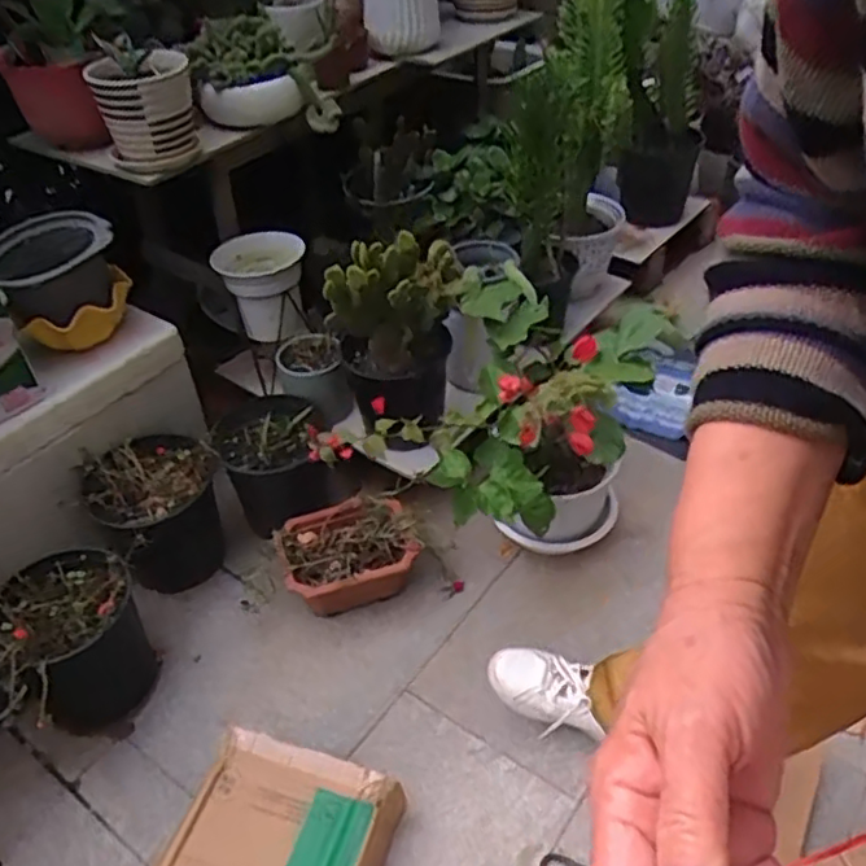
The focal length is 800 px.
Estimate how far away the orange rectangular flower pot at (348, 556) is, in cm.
134.0
